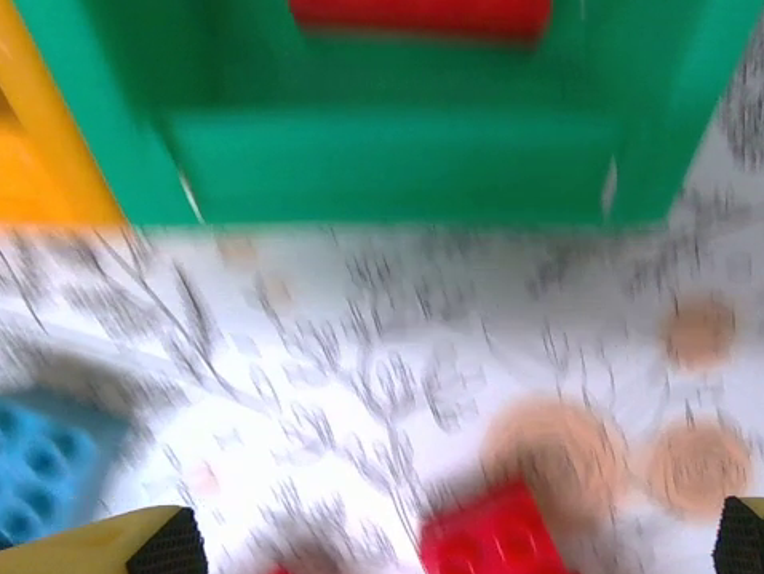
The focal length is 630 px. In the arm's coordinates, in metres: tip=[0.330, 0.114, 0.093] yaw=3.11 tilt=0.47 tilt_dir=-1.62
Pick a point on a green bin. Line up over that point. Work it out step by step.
Green bin: pixel (398, 167)
Where the gripper would land: (453, 433)
Error right in the image ≈ -0.011 m
Error up in the image ≈ 0.064 m
Image right, in the arm's axes = (cos(yaw), sin(yaw)) = (cos(3.11), sin(3.11)) = (-1.000, 0.032)
Image up, in the arm's axes = (-sin(yaw), cos(yaw)) = (-0.032, -1.000)
Move = error right × image right + error up × image up = -0.011 × (-1.000, 0.032) + 0.064 × (-0.032, -1.000) = (0.009, -0.064) m
New position = tip + move = (0.330, 0.114) + (0.009, -0.064) = (0.339, 0.050) m
Length of the move = √(0.009² + (-0.064)²) = 0.065 m
Lined up before the move (within 0.02 m)? 0.065 ≥ 0.02, so no
